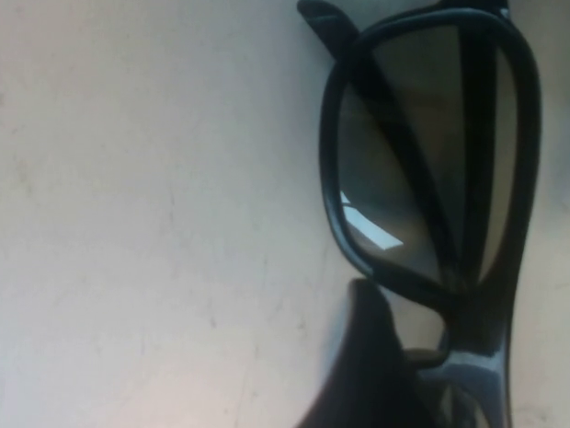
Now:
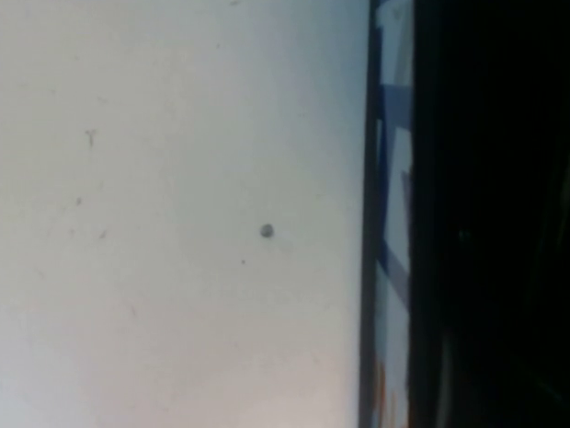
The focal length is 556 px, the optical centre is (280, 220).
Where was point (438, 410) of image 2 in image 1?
on the gripper
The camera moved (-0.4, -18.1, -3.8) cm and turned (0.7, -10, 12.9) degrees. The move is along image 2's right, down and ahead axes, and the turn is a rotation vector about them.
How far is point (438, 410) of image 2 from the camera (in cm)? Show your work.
Same point in image 1: it moves with the camera, so can't triangulate
Depth by eye ≈ 7.0 cm
